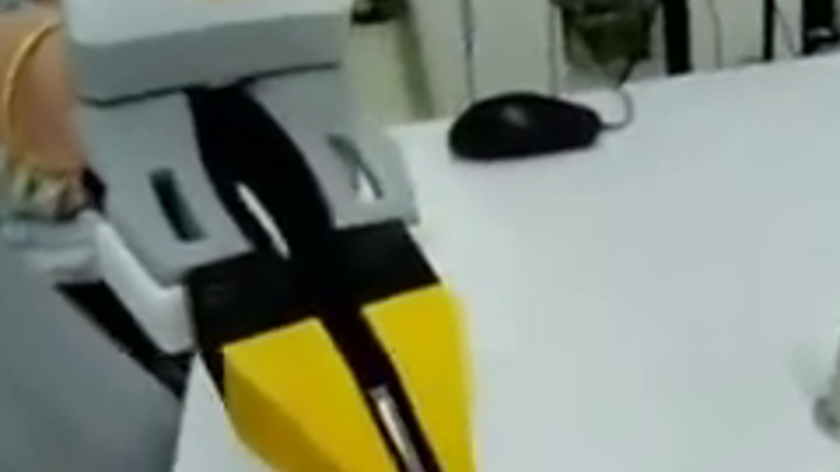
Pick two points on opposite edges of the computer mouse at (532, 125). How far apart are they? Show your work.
Physical span ≈ 10.9 cm
Edges: (453, 125), (603, 125)
Span in the image = 603 - 453 = 150 px
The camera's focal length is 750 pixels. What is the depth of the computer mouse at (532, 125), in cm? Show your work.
Depth = focal length * physical span / span in the image = 750 * 10.9 / 150 = 54.5 cm
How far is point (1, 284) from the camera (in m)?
0.302
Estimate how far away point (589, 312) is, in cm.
37.4
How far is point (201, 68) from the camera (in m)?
0.180
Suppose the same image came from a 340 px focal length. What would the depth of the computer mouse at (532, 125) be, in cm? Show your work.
Depth = focal length * physical span / span in the image = 340 * 10.9 / 150 = 24.7 cm
